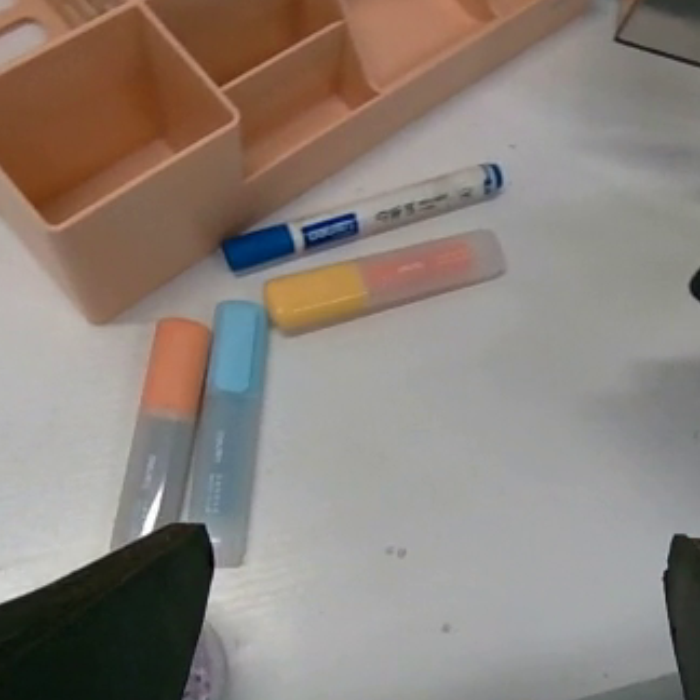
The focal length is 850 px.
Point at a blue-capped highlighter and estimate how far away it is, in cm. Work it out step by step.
Location: (230, 426)
Endpoints: (197, 430), (257, 437)
Size in the image = √((257 − 197)² + (437 − 430)²) = 60 px
Real size ≈ 2.5 cm
Distance from the camera = focal length × real size ÷ size in the image = 850 × 2.5 ÷ 60 = 35.4 cm
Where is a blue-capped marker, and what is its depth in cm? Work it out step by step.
Location: (426, 199)
Endpoints: (225, 258), (503, 177)
Size in the image = √((503 − 225)² + (258 − 177)²) = 290 px
Real size ≈ 14.3 cm
Distance from the camera = focal length × real size ÷ size in the image = 850 × 14.3 ÷ 290 = 41.9 cm
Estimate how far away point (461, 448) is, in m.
0.40
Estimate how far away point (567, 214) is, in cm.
44.4
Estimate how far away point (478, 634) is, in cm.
38.1
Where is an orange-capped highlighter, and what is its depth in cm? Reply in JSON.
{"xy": [333, 294], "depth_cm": 38.6}
